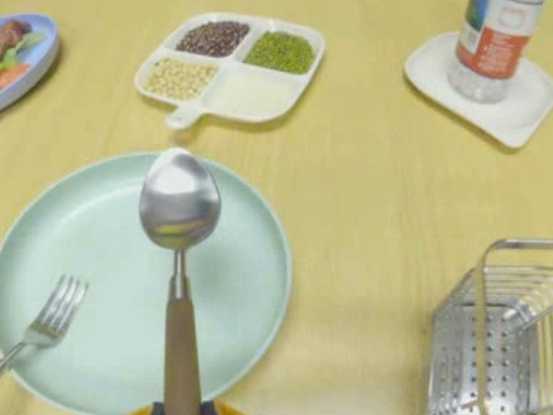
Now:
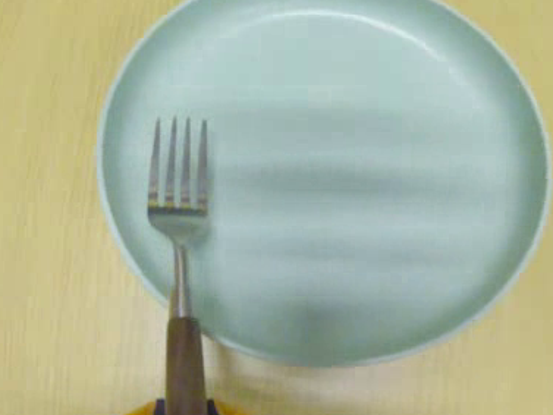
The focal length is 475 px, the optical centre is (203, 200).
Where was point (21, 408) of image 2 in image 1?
out of view
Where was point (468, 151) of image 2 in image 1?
[233, 293]
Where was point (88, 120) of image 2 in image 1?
out of view
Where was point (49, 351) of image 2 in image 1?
out of view
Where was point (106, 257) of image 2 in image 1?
out of view
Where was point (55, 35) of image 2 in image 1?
out of view
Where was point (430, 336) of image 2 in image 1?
out of view
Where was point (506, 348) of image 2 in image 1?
out of view
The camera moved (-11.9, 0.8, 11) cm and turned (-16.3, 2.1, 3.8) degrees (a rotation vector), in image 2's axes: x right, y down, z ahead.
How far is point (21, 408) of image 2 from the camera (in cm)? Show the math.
Same point in image 1: out of view, so can't triangulate
Depth ~ 19.3 cm
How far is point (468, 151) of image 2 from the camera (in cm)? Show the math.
Same point in image 1: (233, 293)
Lens distortion: too large to triangulate
Depth ~ 20.4 cm
